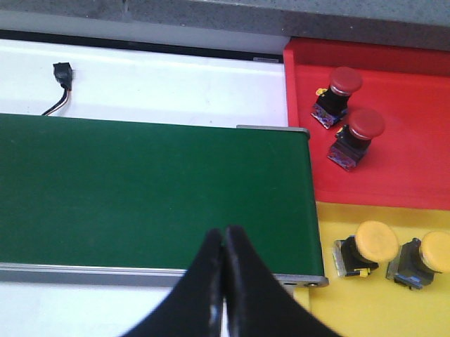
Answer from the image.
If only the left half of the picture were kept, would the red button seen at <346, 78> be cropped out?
yes
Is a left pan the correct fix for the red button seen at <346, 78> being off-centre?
no
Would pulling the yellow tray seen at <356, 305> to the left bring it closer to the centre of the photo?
yes
